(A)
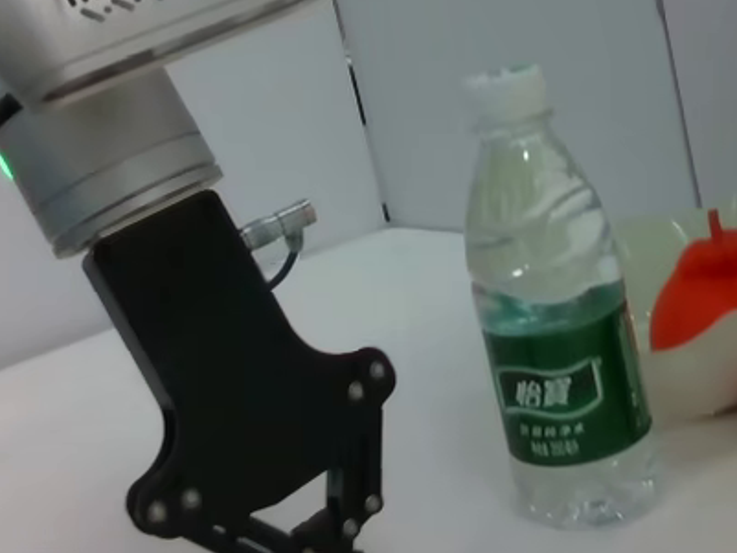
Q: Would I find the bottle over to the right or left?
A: right
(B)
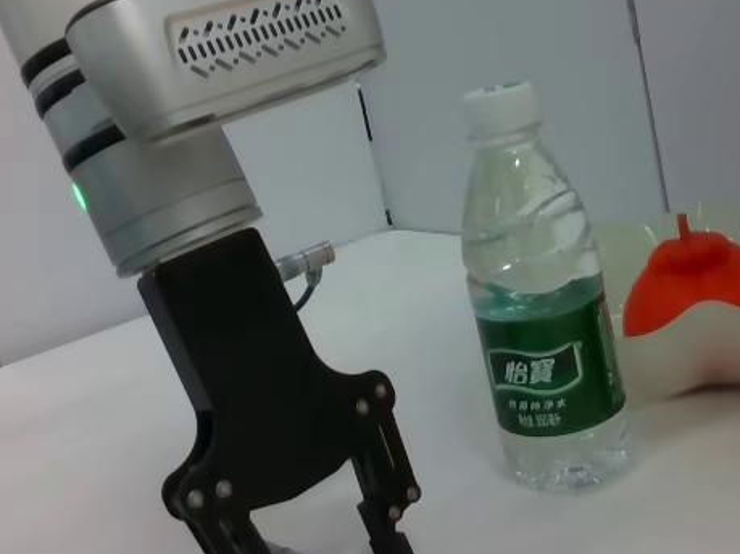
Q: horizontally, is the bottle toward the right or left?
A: right
